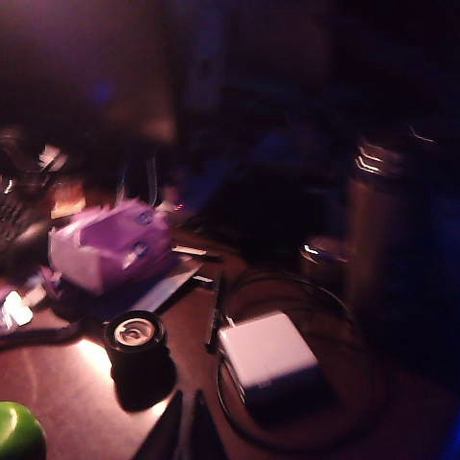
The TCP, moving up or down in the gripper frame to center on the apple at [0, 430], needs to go 21.7 centimeters down.
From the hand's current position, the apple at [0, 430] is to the left.
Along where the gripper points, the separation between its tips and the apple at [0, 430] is 13.3 centimeters.
